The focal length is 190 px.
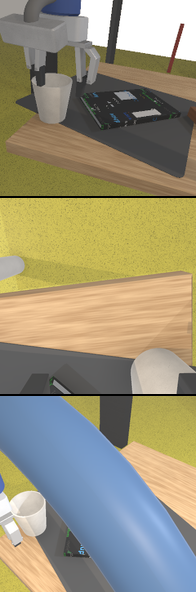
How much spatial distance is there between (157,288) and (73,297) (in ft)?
0.273

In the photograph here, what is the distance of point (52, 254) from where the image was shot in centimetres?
93.5

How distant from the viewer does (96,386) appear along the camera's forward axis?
21.8cm

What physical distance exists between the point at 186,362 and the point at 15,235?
0.920 metres

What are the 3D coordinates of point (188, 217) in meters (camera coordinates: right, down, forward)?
(0.418, -0.361, 0.913)

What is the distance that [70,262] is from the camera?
94.7 centimetres

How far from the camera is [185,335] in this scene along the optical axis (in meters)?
0.207

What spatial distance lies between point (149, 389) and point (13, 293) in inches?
6.29

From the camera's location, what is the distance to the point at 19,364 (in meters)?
0.209

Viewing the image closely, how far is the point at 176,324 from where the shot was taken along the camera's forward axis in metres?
0.203

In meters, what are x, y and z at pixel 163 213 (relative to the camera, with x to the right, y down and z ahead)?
(0.302, -0.380, 0.905)

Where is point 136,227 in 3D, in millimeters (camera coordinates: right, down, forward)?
(178, -318, 917)

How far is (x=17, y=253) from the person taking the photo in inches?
36.57

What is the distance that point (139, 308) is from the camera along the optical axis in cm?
19.8

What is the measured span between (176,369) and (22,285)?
0.927 metres

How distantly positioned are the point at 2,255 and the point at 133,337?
912 millimetres

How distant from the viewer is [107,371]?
21.4 centimetres

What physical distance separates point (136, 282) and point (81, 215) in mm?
798
